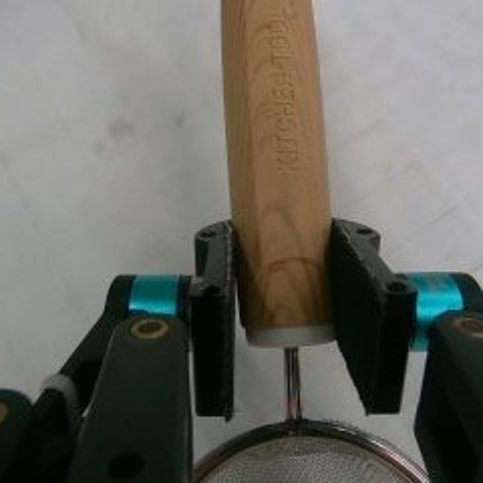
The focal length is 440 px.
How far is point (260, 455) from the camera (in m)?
0.095
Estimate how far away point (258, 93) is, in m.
0.101
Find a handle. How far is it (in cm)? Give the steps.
Location: (278, 151)
Endpoints: (230, 176), (326, 168)
Size in the image = sqrt((326 - 230)^2 + (176 - 168)^2) = 96 px
Real size ≈ 2.3 cm
Distance = focal length * real size / size in the image = 440 * 2.3 / 96 = 10.5 cm
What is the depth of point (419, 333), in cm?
7.8
